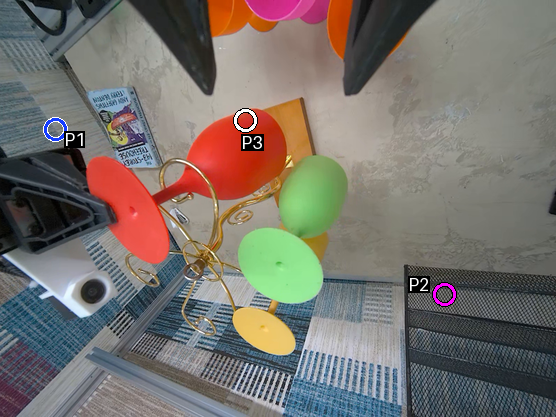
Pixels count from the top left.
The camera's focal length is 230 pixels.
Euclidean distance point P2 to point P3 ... 0.522 meters
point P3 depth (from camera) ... 0.260 meters
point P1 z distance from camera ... 0.647 meters
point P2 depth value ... 0.486 meters
